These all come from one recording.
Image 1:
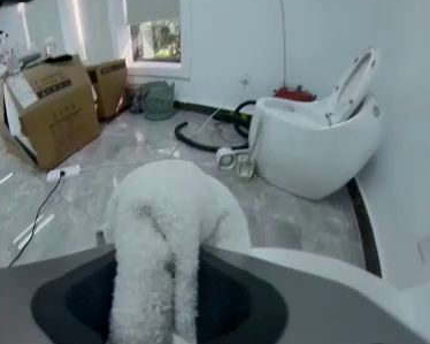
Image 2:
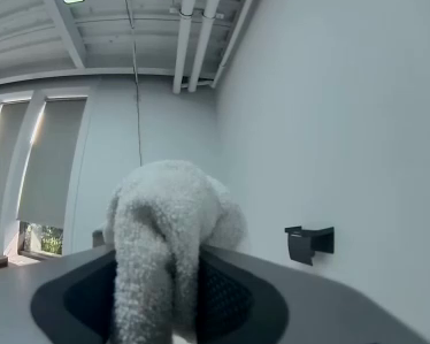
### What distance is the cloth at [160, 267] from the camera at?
Approximately 7.0 centimeters

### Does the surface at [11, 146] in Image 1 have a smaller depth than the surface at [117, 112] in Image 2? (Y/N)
Y

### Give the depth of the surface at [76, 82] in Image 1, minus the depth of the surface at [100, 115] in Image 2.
-74.1 centimeters

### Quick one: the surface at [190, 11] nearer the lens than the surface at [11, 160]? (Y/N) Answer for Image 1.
N

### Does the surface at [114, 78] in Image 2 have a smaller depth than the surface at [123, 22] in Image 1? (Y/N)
N

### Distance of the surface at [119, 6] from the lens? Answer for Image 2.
Approximately 99.7 centimeters

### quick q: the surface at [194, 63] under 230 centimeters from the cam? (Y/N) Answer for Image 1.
Y

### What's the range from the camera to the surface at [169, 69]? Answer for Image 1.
Approximately 150.5 centimeters

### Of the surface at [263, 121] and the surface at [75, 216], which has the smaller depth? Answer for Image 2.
The surface at [263, 121]

